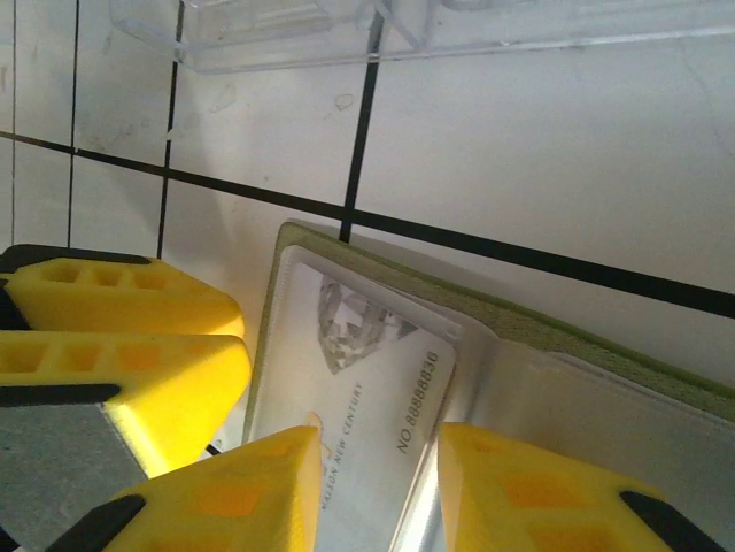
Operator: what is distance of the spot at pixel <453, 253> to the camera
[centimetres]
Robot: 10.7 centimetres
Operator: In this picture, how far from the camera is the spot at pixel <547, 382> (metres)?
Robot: 0.090 metres
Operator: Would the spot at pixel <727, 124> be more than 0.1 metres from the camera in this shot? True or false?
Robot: false
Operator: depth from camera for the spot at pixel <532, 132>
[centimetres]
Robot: 9.4 centimetres
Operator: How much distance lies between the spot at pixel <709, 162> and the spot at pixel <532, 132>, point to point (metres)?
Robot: 0.031 metres
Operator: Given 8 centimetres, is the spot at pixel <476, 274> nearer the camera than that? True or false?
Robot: false
